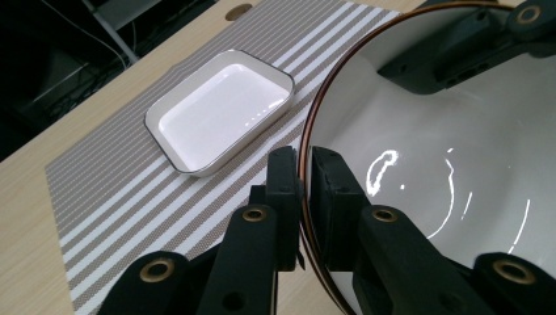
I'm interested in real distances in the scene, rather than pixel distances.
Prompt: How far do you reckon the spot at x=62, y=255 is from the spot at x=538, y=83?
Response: 382 millimeters

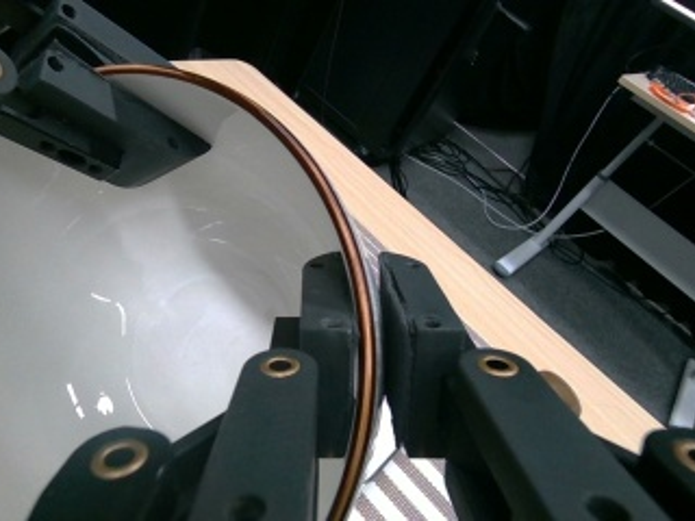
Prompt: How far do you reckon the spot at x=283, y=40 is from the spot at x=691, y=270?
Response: 1649 millimeters

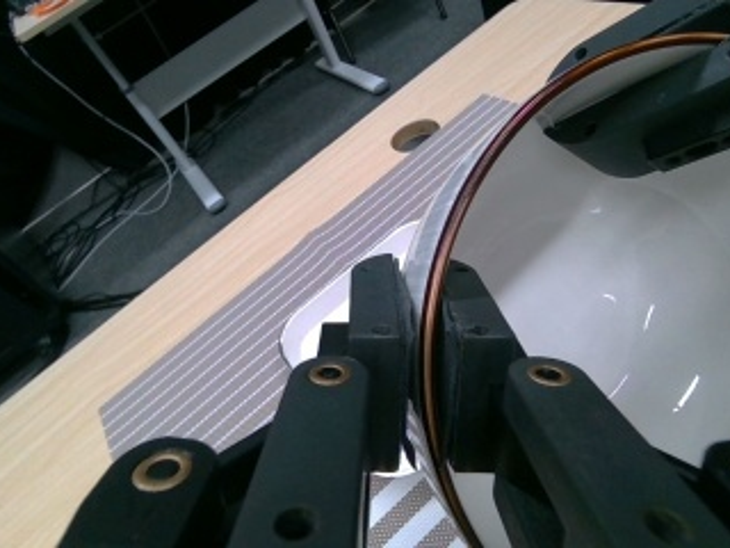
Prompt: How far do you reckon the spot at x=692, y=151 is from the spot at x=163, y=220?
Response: 1952 millimeters

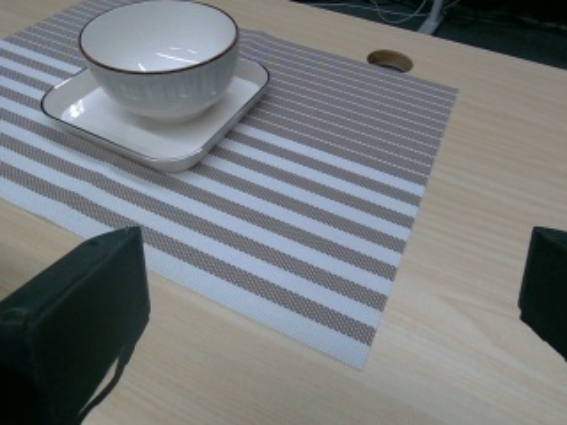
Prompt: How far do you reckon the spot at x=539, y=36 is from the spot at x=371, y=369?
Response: 2212 millimeters

